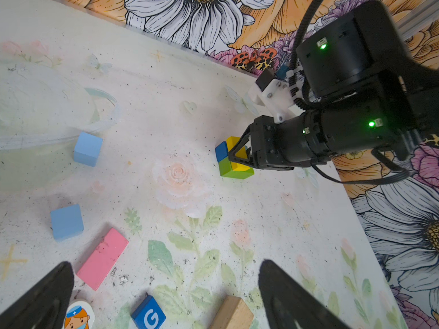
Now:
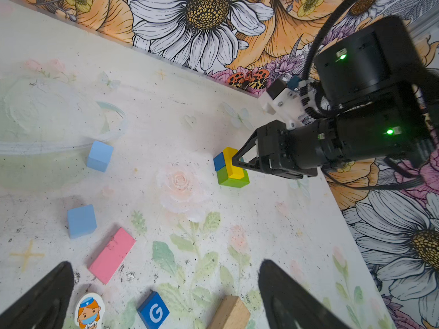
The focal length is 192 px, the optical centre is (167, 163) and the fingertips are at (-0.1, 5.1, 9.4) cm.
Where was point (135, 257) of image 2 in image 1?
[129, 259]
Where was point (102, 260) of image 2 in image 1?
[91, 264]
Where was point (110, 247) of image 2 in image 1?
[100, 250]
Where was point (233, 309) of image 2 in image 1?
[235, 312]
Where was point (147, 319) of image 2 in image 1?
[141, 326]
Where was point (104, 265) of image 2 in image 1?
[94, 269]
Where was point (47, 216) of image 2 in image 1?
[29, 217]
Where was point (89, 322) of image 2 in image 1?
out of view
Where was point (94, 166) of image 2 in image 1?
[82, 160]
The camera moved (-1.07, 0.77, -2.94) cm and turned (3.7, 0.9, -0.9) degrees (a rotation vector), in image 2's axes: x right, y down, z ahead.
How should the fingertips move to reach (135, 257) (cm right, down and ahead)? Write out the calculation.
Same point in image 1: (129, 259)
Lens distortion: small
Corrected for the turn = (129, 259) rotated by (-3.7, -0.9, 0.9) degrees = (123, 275)
Parallax in y = 275 - 257 = 18 px
Pixels from centre = 275 - 163 = 112 px
Depth = (focal length * move down - pixels from centre * move ahead) / parallax = (192 * 0.77 - 112 * (-2.94)) / 18 = (147.84 - (-329.28)) / 18 = 477.12 / 18 = 26.5 cm
Right of the camera: about -4.4 cm
Down from the camera: about 12.1 cm
From the fingertips = (right, down, depth) - fingertips = (-4.4, 12.1, 26.5) - (-0.1, 5.1, 9.4) = (-4.3, 7.0, 17.1) cm
Would closing now pinch that exact spot? no
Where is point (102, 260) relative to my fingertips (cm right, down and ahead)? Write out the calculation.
Same point in image 1: (91, 264)
Lens distortion: small
Corrected for the turn = (91, 264) rotated by (-3.7, -0.9, 0.9) degrees = (83, 280)
Parallax in y = 280 - 260 = 20 px
Pixels from centre = 280 - 163 = 117 px
Depth = (focal length * move down - pixels from centre * move ahead) / parallax = (192 * 0.77 - 117 * (-2.94)) / 20 = (147.84 - (-343.98)) / 20 = 491.82 / 20 = 24.6 cm
Right of the camera: about -8.4 cm
Down from the camera: about 11.6 cm
From the fingertips = (right, down, depth) - fingertips = (-8.4, 11.6, 24.6) - (-0.1, 5.1, 9.4) = (-8.3, 6.5, 15.2) cm
Would closing now pinch that exact spot? no
